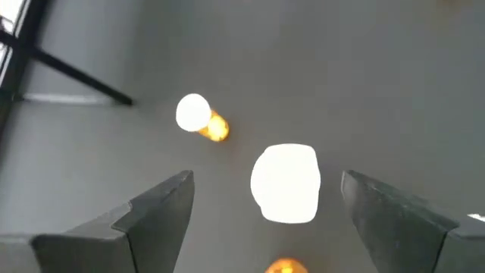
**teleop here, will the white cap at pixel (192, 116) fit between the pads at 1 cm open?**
no

